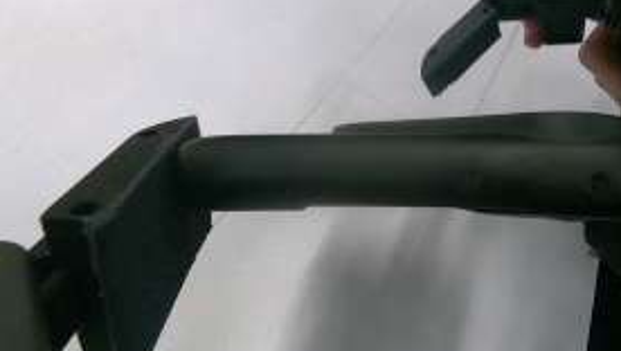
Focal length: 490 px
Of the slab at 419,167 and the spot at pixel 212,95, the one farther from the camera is the spot at pixel 212,95.
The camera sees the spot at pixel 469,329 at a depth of 24 centimeters.
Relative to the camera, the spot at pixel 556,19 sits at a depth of 19 centimeters.
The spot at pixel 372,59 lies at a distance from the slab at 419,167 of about 28 centimeters.
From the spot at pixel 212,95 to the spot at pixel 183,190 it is 22 centimeters.
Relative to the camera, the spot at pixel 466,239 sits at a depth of 27 centimeters.
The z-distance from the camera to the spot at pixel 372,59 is 35 centimeters.
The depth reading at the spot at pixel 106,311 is 8 centimeters.
